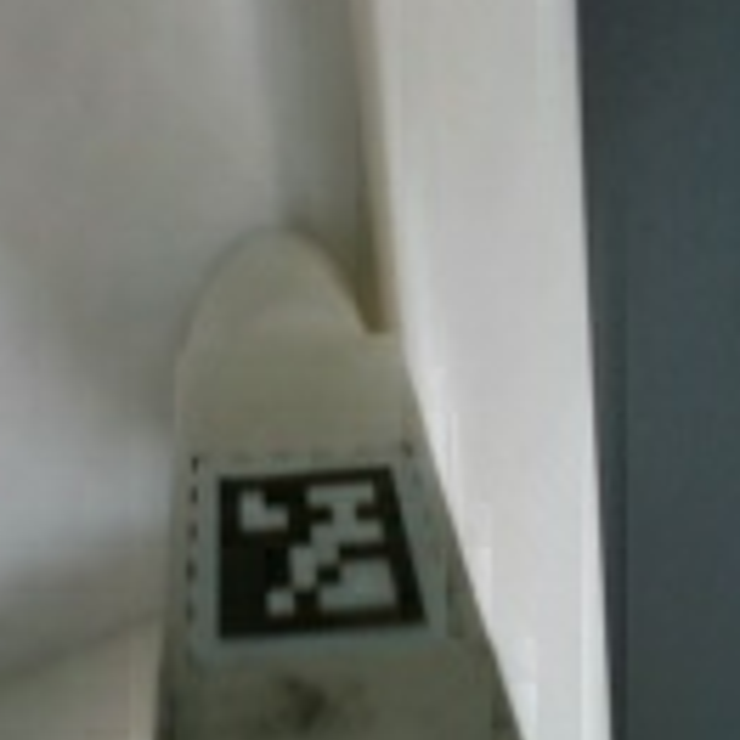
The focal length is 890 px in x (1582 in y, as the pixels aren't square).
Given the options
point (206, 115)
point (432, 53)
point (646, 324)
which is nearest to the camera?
point (432, 53)

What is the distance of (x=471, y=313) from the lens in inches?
5.13

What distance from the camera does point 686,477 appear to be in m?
0.175

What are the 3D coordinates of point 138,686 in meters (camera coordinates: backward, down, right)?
(-0.145, 0.030, -0.039)

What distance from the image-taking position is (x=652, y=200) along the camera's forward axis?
16.4 centimetres

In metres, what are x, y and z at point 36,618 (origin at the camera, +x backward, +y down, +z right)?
(-0.154, 0.025, -0.060)

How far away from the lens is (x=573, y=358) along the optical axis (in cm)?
13.4

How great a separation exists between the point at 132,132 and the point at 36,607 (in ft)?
0.169

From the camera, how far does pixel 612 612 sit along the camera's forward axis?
178 mm

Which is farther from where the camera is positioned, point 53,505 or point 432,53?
point 53,505

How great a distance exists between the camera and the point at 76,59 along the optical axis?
0.456 ft

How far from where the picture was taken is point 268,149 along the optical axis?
147 millimetres

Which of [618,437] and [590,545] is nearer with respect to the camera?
[590,545]

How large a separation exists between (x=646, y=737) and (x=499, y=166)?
8.9cm

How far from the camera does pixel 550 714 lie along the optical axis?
0.145 meters

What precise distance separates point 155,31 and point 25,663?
68 millimetres
